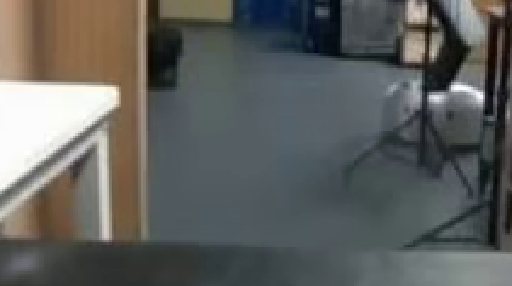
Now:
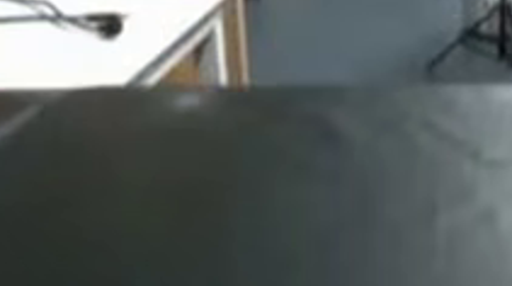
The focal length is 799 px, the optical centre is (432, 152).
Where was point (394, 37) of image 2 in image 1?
[310, 139]
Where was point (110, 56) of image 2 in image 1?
out of view
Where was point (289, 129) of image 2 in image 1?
out of view
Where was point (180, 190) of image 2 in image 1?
out of view
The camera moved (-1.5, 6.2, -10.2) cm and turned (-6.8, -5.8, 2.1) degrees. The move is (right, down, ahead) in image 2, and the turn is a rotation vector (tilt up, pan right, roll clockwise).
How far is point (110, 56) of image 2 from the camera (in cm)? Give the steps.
Same point in image 1: out of view, so can't triangulate
Estimated depth ≈ 83.6 cm
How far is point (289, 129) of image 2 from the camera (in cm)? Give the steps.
Same point in image 1: out of view, so can't triangulate
Estimated depth ≈ 61.2 cm
